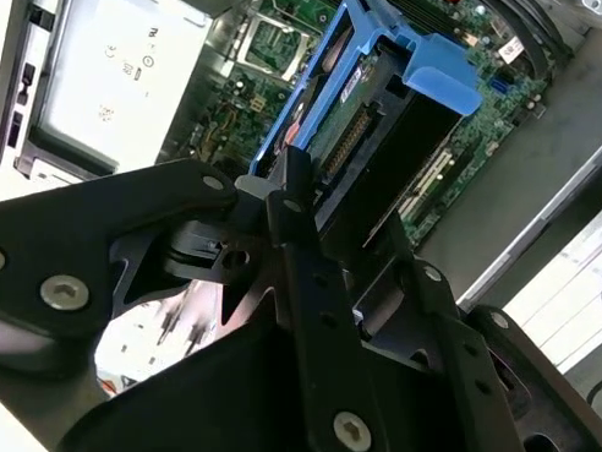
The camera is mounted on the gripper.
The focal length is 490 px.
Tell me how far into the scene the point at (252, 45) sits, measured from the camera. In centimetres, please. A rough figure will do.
roughly 41 centimetres
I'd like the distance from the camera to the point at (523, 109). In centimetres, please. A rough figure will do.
roughly 41 centimetres
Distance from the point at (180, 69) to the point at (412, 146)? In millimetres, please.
roughly 205 millimetres
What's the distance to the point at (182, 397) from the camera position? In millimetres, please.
roughly 65 millimetres
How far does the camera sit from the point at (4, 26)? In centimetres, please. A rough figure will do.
roughly 27 centimetres
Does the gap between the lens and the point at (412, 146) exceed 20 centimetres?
no
